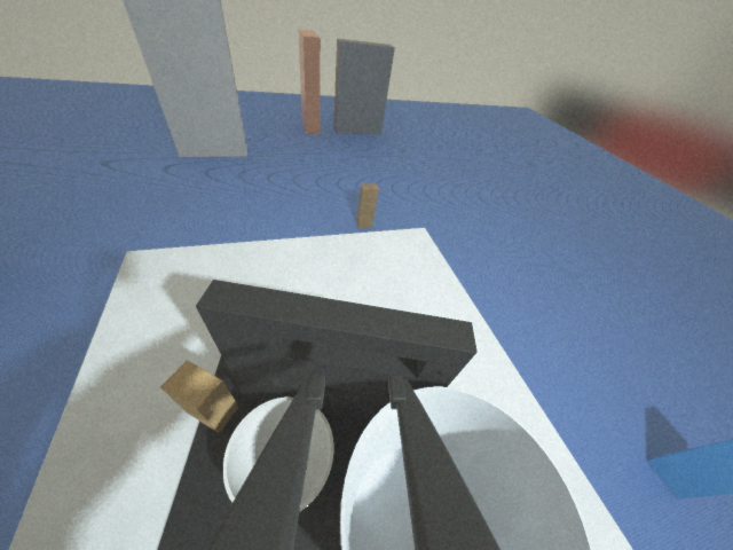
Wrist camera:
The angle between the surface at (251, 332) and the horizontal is 90°.
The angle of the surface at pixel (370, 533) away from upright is 90°.
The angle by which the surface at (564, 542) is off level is 87°.
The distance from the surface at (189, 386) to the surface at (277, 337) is 4in.
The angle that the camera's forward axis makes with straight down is 44°.
